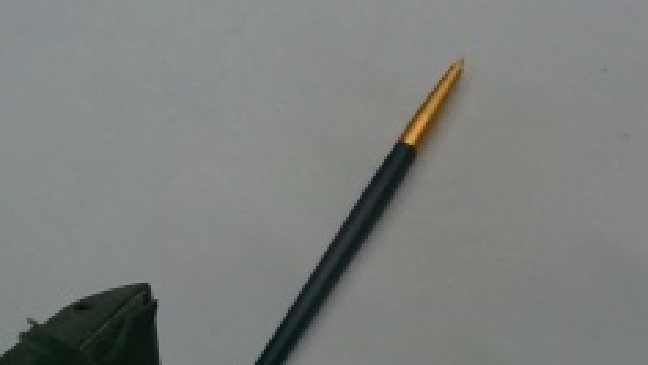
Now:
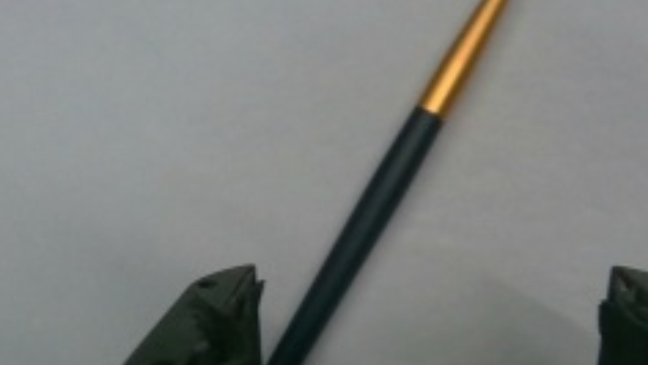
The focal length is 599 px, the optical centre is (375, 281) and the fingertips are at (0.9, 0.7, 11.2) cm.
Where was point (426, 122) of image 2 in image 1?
[404, 152]
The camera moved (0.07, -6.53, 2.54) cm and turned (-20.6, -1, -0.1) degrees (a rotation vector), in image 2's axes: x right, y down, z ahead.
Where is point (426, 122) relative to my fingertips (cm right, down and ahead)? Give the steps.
In image 1: (404, 152)
Lens distortion: small
With the camera's turn undone = (404, 152) rotated by (20.6, 1, 0.1) degrees = (421, -105)
Parallax in y = -105 - 122 = -227 px
Pixels from centre = -105 - 281 = -386 px
Depth = (focal length · move down - pixels from centre · move ahead) / parallax = (599 · (-6.53) - (-386) · 2.54) / (-227) = (-3911.47 - (-980.44)) / (-227) = -2931.03 / (-227) = 12.9 cm
Right of the camera = (x - centre x) · depth / focal length = (426 - 375) · 12.9 / 599 = 1.1 cm
Down from the camera = (y - centre y) · depth / focal length = (122 - 281) · 12.9 / 599 = -3.4 cm
From the fingertips = (right, down, depth) - fingertips = (1.1, -3.4, 12.9) - (0.9, 0.7, 11.2) = (0.2, -4.1, 1.7) cm
Between the fingers? no
